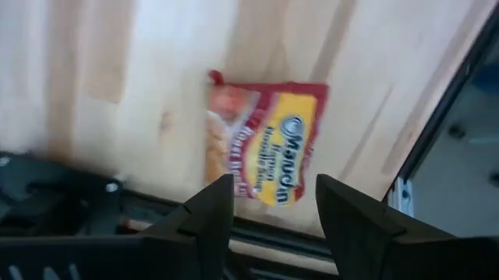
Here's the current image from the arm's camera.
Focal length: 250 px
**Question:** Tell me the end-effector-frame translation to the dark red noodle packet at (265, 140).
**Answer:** right by 0.2 cm, down by 2.2 cm, forward by 12.3 cm

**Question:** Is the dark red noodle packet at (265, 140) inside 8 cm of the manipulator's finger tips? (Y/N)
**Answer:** N

